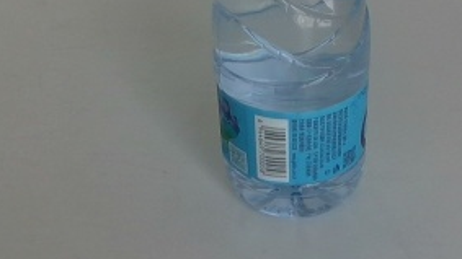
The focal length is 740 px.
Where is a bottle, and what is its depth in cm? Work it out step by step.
Pixel: (289, 8)
Edges: (214, 24), (368, 18)
Apparent span = √((368 - 214)² + (24 - 18)²) = 154 px
Physical span ≈ 6.1 cm
Depth = focal length · physical span / apparent span = 740 · 6.1 / 154 = 29.3 cm
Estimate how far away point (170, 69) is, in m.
0.44
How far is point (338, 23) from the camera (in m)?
0.28
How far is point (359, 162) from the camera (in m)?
0.33
